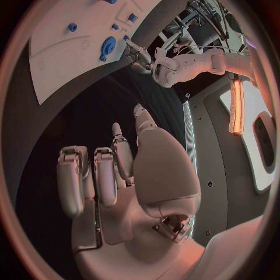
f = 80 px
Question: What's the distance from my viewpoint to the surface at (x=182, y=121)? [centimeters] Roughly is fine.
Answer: 205

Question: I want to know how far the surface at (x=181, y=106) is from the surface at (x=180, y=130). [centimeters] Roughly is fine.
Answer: 114

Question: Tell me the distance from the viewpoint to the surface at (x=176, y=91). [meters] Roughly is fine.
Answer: 2.49

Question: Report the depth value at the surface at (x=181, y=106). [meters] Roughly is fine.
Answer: 2.43

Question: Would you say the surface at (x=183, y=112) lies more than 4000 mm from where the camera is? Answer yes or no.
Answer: No

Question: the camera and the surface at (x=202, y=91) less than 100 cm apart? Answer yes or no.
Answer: No

